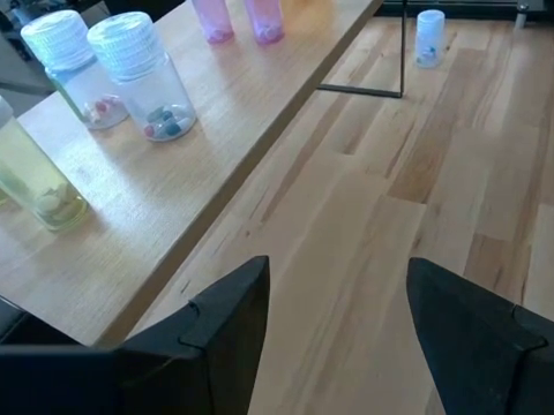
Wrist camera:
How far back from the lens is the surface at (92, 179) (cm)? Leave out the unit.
21.4
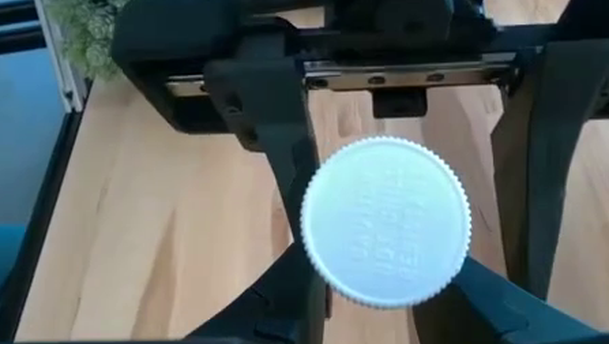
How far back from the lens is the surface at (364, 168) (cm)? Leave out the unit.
7.1
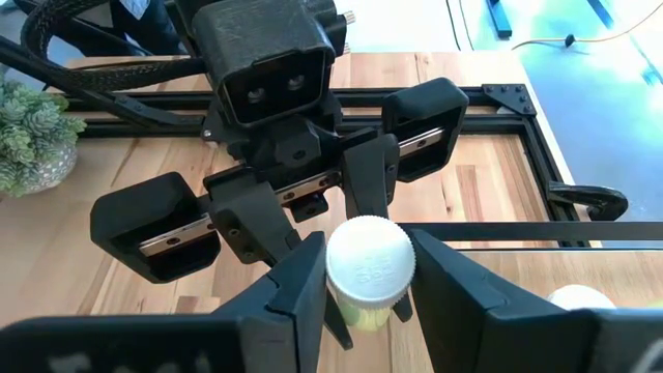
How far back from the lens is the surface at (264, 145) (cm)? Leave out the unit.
15.8
